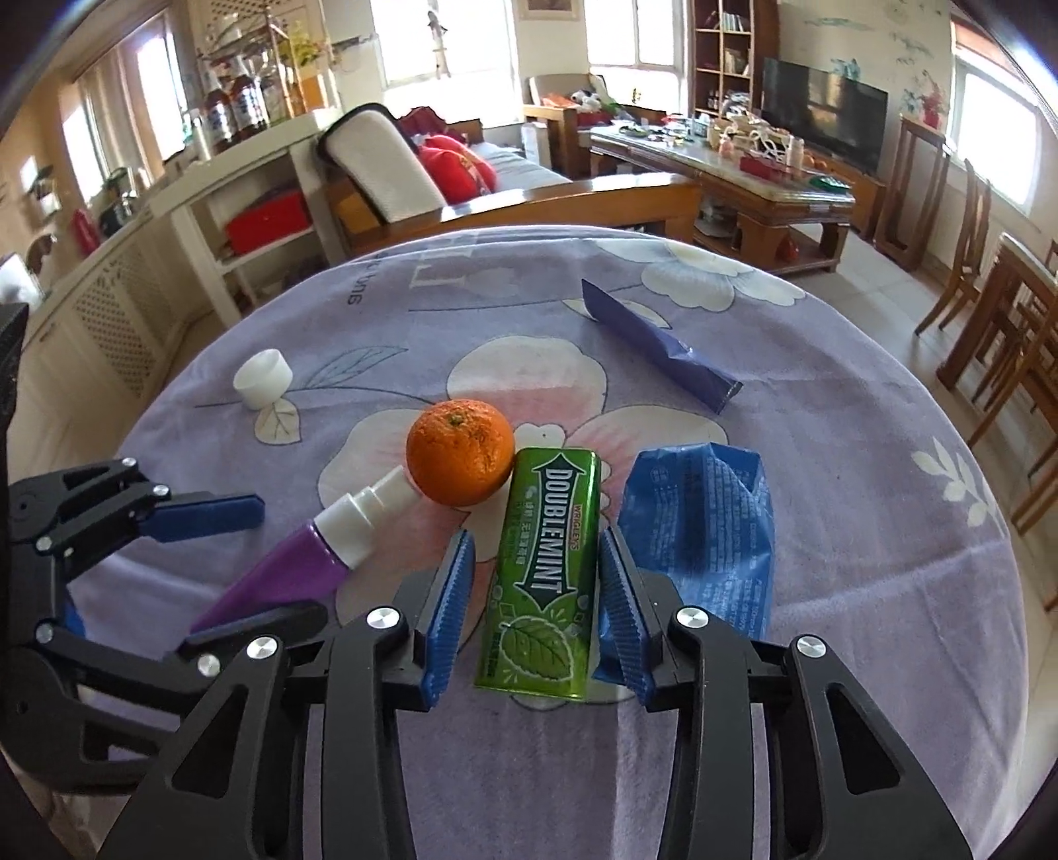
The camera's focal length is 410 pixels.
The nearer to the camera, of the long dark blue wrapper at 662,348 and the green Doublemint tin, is the green Doublemint tin.
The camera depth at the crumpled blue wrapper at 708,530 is 112 mm.
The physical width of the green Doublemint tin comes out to 28 mm.
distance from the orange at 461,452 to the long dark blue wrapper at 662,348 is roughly 104 mm
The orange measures 37 mm across.
